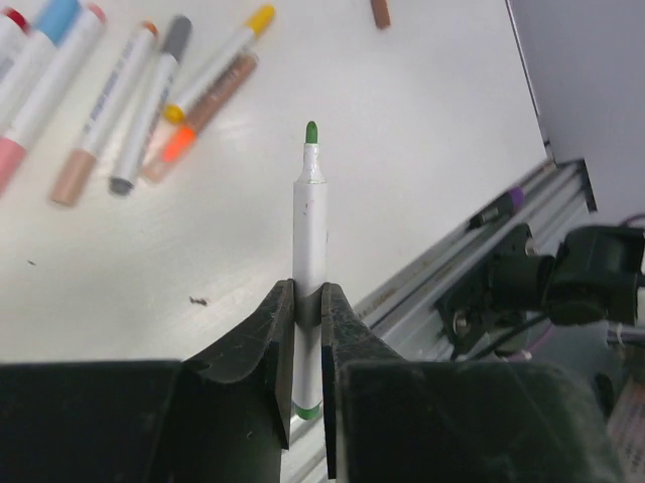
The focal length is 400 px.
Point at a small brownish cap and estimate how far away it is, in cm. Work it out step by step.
Position in the image: (77, 170)
Opposite edges: (60, 203), (86, 152)
Span in the image = sqrt((86 - 60)**2 + (203 - 152)**2) = 57 px
Real span ~ 3.1 cm
Depth = focal length * real span / span in the image = 400 * 3.1 / 57 = 21.8 cm
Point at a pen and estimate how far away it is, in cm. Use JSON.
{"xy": [309, 186], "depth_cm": 13.0}
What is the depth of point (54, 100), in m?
0.21
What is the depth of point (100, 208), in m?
0.23
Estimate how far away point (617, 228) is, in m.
0.35
